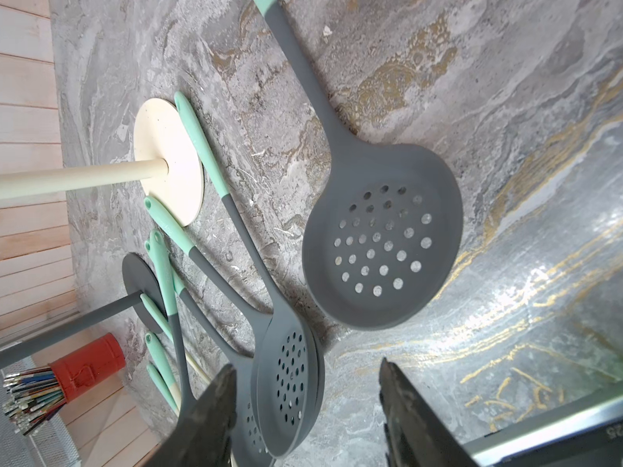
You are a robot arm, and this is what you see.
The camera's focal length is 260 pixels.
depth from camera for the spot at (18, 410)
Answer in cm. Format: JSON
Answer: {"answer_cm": 51.5}
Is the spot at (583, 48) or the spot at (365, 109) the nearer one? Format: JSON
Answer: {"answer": "spot at (583, 48)"}
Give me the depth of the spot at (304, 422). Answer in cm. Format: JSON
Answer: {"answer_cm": 18.2}
